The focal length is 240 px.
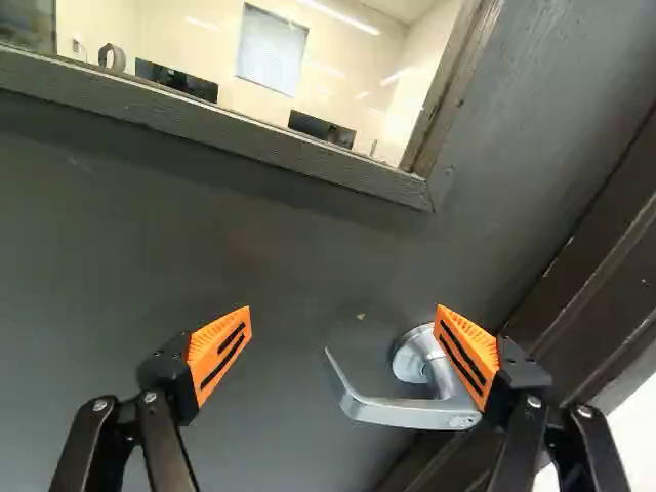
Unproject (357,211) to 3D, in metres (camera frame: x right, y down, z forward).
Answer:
(0.015, -0.034, 0.186)

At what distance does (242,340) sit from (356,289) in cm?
9.9

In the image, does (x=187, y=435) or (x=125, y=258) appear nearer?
(x=125, y=258)

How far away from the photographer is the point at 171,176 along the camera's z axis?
0.162 meters

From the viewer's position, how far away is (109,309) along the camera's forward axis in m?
0.199

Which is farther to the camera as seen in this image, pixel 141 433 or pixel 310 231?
pixel 310 231

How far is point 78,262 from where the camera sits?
0.180 m

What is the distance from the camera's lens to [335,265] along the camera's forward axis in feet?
0.668

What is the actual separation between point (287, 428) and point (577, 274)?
33.8cm

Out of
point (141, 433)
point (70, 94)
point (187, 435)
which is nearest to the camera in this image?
point (141, 433)

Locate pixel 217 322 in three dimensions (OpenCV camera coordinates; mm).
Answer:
(-75, 42, 154)

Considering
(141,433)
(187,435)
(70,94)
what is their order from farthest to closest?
1. (187,435)
2. (70,94)
3. (141,433)

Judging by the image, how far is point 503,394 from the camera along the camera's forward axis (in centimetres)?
11.0

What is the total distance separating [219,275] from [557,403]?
0.301 meters

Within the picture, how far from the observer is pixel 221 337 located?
0.145 metres

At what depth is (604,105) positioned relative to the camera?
168 millimetres

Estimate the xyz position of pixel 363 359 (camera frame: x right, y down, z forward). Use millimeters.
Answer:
(27, 107, 254)

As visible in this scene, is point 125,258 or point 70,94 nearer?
point 70,94

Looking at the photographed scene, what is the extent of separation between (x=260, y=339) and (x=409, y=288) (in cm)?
14.5

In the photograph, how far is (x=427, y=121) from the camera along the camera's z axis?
17.4 cm

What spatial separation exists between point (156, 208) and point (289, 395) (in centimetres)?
22.2

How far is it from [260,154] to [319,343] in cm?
17.5

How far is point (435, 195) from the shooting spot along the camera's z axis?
181 millimetres
